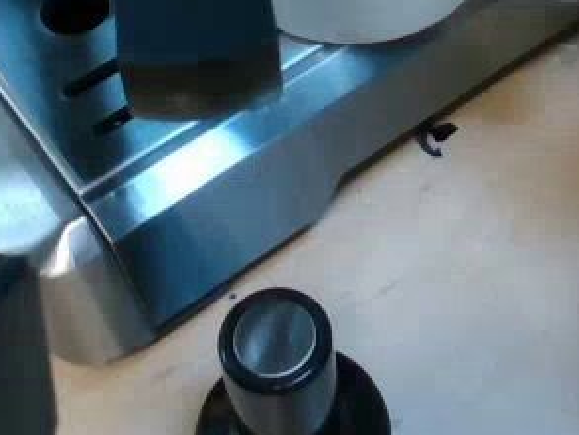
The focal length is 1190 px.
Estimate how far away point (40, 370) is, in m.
0.117
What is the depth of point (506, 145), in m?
0.369
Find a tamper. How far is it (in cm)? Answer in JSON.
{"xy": [297, 420], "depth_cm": 26.7}
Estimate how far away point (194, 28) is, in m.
0.148
